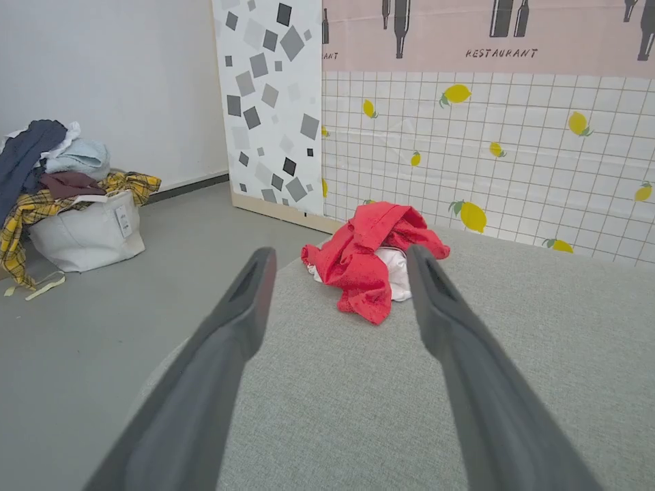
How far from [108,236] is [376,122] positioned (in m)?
1.02

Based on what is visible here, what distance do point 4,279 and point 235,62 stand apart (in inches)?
46.66

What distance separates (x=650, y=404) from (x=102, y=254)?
4.681 feet

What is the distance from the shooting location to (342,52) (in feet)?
3.48

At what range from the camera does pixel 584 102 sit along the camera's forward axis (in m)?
0.78

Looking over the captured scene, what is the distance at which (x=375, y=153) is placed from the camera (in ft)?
3.74

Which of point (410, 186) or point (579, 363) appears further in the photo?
point (410, 186)

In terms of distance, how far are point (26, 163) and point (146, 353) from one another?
0.71m

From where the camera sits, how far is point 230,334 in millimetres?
78

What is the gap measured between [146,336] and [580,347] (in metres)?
0.96

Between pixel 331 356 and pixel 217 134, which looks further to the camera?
pixel 217 134

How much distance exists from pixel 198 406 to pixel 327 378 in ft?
0.85

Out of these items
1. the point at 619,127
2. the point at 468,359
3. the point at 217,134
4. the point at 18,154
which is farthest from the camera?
the point at 217,134

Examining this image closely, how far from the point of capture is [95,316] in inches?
38.74

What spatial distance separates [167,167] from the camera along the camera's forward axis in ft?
5.77

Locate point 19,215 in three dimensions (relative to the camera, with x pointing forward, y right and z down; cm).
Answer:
(97.2, -93.1, -9.1)

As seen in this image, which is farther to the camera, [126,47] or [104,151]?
[126,47]

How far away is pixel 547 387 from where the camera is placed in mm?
276

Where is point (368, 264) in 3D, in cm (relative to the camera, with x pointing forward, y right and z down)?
(37.2, 4.6, 2.1)

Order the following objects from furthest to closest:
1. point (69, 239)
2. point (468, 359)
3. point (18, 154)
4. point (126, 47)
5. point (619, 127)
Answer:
point (126, 47) → point (69, 239) → point (18, 154) → point (619, 127) → point (468, 359)

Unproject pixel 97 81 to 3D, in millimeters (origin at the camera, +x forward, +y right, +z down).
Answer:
(1374, -989, -705)

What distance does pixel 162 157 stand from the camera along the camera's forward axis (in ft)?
5.65

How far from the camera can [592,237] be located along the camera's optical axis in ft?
2.91
